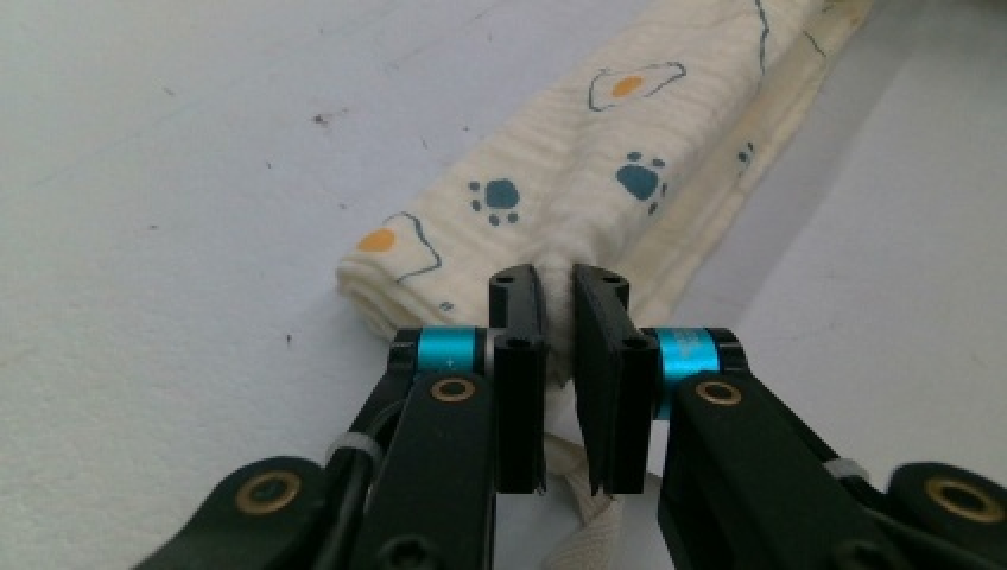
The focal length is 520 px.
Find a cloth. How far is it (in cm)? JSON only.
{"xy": [606, 184], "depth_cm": 13.0}
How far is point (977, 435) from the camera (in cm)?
13.7
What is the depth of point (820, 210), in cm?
17.9
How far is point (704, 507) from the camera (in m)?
0.066
